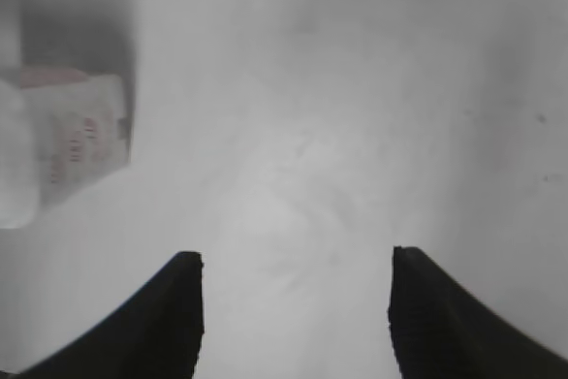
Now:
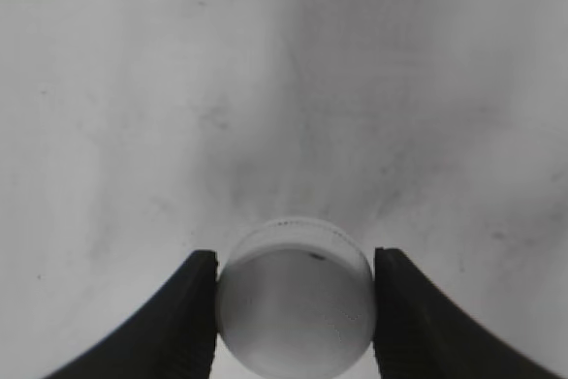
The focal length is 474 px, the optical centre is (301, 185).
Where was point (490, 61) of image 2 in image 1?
[509, 34]
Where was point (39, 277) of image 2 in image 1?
[242, 133]
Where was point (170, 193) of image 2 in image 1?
[319, 93]
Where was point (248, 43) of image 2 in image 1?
[374, 12]
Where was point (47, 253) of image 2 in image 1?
[249, 120]
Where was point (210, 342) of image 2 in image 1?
on the gripper
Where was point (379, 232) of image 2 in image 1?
[432, 126]
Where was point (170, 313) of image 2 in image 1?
on the gripper
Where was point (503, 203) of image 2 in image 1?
[504, 116]
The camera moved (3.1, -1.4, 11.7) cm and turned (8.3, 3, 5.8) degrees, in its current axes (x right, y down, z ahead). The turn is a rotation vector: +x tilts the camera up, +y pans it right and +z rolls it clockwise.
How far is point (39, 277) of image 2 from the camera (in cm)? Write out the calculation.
In image 1: (242, 133)
Lens distortion: small
Corrected for the turn = (242, 133) rotated by (-8.3, -3, -5.8) degrees = (215, 209)
Disparity in x = 215 - 39 = 176 px
Pixels from centre = 215 - 301 = -86 px
Depth = (focal length · move right - pixels from centre · move ahead) / disparity = (474 · 3.1 - (-86) · 11.7) / 176 = (1469.4 - (-1006.2)) / 176 = 2475.6 / 176 = 14.1 cm
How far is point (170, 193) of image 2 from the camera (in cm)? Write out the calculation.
In image 1: (319, 93)
Lens distortion: small
Corrected for the turn = (319, 93) rotated by (-8.3, -3, -5.8) degrees = (288, 163)
Disparity in x = 288 - 170 = 118 px
Pixels from centre = 288 - 301 = -13 px
Depth = (focal length · move right - pixels from centre · move ahead) / disparity = (474 · 3.1 - (-13) · 11.7) / 118 = (1469.4 - (-152.1)) / 118 = 1621.5 / 118 = 13.7 cm
